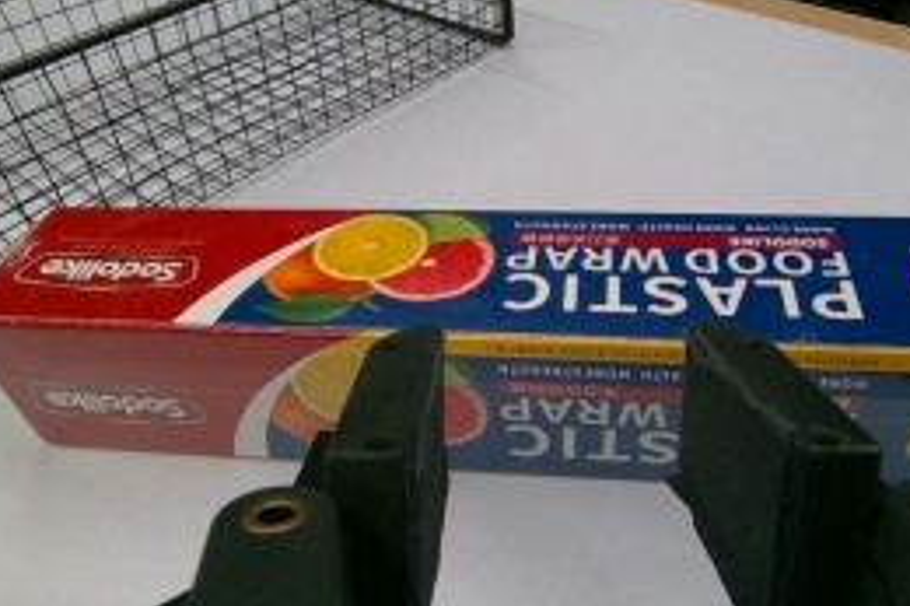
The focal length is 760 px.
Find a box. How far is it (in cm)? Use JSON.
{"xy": [169, 327], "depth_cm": 18.9}
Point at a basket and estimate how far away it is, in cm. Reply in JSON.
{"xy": [246, 19], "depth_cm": 46.5}
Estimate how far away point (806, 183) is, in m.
0.307
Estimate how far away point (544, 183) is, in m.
0.318
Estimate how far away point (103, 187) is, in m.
0.332
